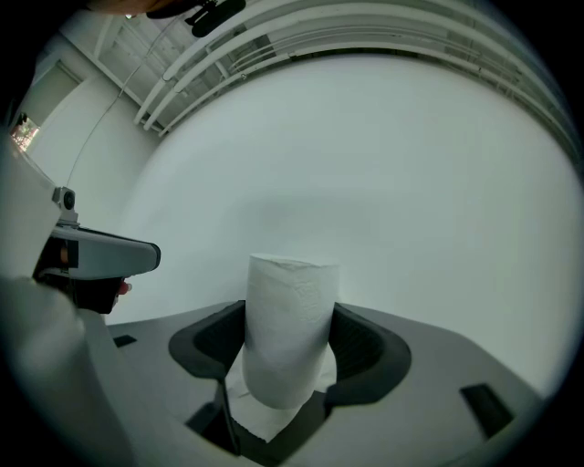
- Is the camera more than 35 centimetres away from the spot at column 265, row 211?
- no
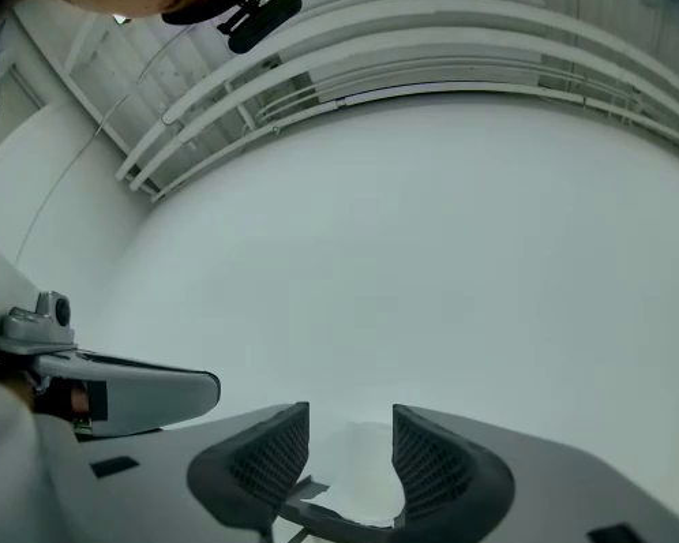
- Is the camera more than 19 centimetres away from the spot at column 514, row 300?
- yes
